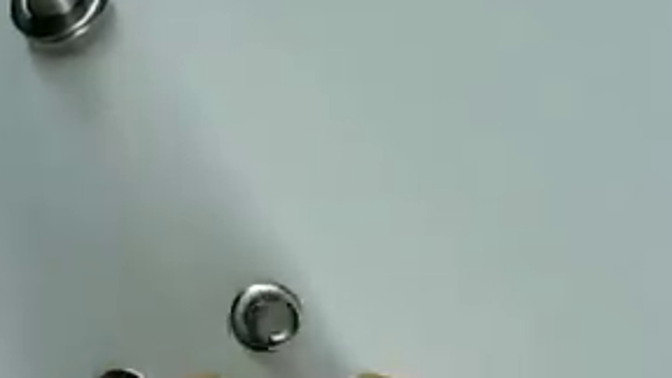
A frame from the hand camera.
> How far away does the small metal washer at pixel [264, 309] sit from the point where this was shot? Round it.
I'd say 0.14 m.
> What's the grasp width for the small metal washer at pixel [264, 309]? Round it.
Probably around 0.02 m.
